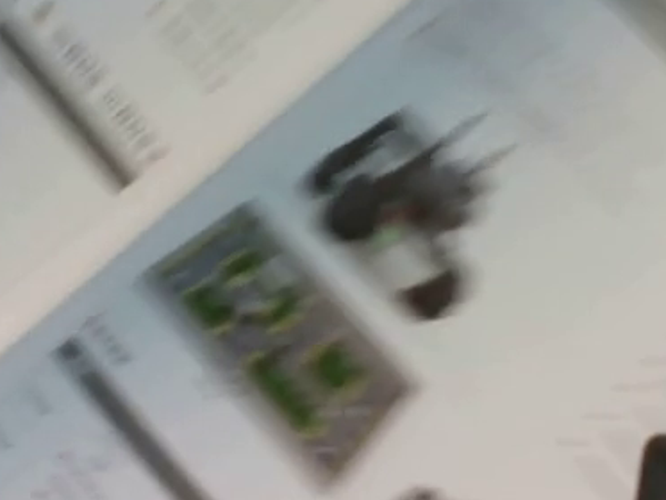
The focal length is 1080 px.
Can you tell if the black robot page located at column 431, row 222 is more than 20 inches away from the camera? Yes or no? No.
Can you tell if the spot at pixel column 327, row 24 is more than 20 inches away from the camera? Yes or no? No.
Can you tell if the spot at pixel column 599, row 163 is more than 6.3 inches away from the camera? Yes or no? Yes.
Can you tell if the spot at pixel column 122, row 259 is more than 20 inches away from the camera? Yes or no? No.
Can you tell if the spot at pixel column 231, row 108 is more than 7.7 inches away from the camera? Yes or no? Yes.
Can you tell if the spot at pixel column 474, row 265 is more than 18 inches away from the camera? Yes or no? No.
